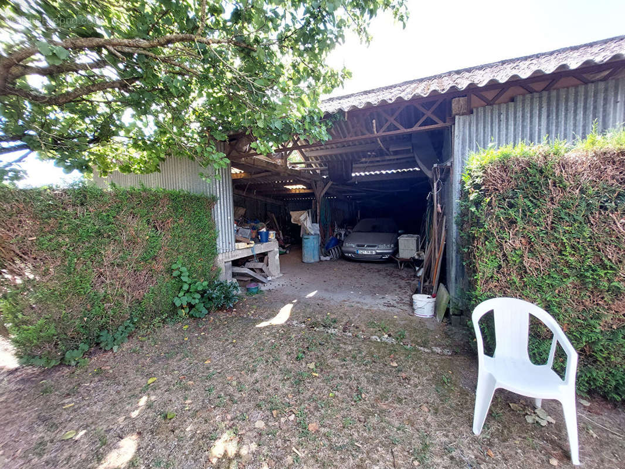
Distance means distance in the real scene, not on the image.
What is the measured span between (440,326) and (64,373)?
477cm

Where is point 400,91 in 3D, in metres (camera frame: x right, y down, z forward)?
(1.64, -2.68, 4.57)

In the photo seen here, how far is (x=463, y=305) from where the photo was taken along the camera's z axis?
361 centimetres

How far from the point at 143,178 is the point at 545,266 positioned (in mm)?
7491

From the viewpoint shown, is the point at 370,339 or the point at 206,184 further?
the point at 206,184

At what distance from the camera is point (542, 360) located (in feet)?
7.45

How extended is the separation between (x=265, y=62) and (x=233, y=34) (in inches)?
23.2

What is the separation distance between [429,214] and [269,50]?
5.63m

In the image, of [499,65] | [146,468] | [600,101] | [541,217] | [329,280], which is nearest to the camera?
[146,468]

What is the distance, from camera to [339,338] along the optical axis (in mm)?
3400

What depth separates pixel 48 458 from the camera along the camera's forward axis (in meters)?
1.75

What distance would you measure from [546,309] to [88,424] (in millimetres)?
4134

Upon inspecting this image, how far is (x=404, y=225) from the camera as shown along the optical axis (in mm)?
13125

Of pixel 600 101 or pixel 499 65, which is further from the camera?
pixel 499 65

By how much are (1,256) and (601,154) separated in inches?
223

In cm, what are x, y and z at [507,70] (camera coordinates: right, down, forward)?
(295, -248, 370)

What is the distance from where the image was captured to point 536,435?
1.83 m

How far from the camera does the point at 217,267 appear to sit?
499cm

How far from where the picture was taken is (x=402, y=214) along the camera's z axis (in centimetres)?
1383

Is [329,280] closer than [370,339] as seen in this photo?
No

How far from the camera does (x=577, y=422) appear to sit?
6.47 ft

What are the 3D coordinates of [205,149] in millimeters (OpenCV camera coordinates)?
(-1623, -1294, 3707)

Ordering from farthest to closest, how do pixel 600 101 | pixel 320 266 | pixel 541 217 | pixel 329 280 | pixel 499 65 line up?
pixel 320 266
pixel 329 280
pixel 499 65
pixel 600 101
pixel 541 217
